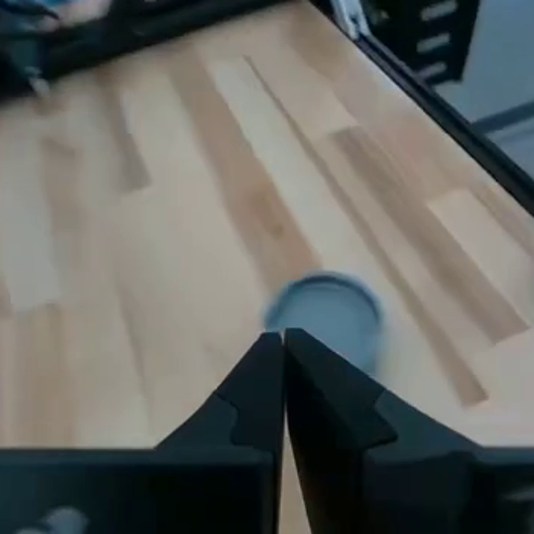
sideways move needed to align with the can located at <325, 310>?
1.6 in right.

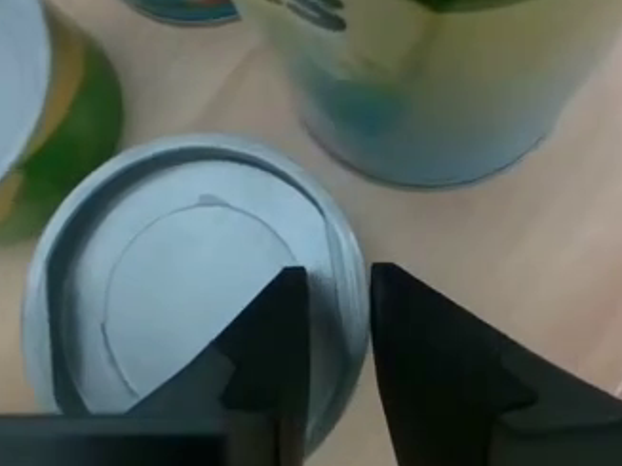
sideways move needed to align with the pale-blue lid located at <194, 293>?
1.0 in left.

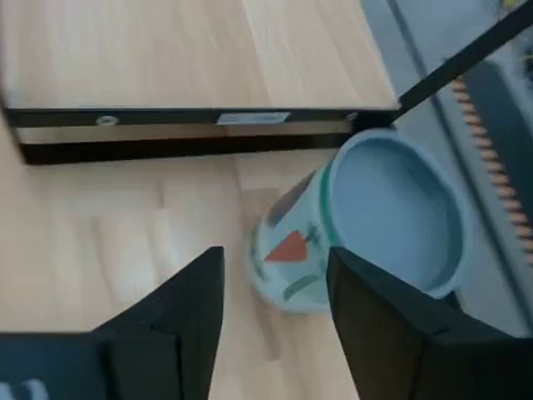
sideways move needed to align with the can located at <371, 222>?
1.4 in right.

